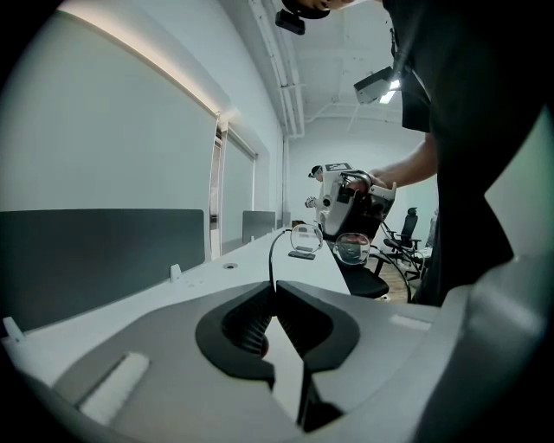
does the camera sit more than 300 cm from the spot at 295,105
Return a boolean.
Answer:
false
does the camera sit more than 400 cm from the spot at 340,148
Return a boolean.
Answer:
false
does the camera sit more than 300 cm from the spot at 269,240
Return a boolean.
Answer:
false
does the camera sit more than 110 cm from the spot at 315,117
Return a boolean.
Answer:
true
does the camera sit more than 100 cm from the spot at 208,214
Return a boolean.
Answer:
false
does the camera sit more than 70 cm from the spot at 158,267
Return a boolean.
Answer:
false
